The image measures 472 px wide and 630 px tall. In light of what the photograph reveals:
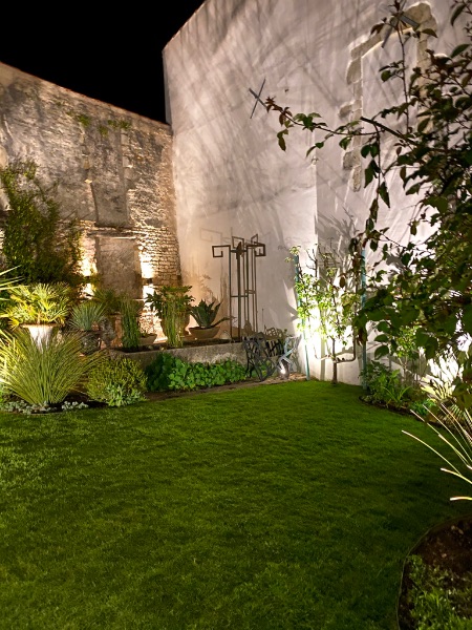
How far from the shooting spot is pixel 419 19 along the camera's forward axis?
4.93 meters

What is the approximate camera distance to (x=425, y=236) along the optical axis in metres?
4.98

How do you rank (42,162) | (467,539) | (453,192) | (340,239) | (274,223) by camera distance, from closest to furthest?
1. (453,192)
2. (467,539)
3. (340,239)
4. (274,223)
5. (42,162)

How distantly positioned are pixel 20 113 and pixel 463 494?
9.67 metres

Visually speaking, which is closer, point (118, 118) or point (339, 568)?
point (339, 568)

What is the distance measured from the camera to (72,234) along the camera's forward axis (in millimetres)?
9438

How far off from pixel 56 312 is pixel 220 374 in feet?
8.45

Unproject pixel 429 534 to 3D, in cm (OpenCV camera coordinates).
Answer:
(93, 106, 218)

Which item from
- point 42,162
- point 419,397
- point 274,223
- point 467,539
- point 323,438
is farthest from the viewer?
point 42,162

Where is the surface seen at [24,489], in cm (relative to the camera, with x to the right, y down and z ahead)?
(-140, 116, 301)

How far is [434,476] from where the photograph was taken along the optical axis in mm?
3145

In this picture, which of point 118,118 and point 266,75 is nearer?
point 266,75

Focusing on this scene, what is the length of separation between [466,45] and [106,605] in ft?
7.92

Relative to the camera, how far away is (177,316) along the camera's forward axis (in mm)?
6879

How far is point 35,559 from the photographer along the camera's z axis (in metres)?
2.23

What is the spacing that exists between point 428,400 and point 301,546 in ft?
9.40

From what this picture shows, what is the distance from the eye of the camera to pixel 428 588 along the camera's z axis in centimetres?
188

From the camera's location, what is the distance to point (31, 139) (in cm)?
904

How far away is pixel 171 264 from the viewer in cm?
1119

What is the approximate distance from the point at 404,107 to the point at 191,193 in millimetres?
9385

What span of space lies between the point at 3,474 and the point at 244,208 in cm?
638

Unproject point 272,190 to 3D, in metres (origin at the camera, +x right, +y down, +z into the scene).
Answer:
(0.62, -2.11, 7.73)

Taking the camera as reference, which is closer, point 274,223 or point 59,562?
point 59,562
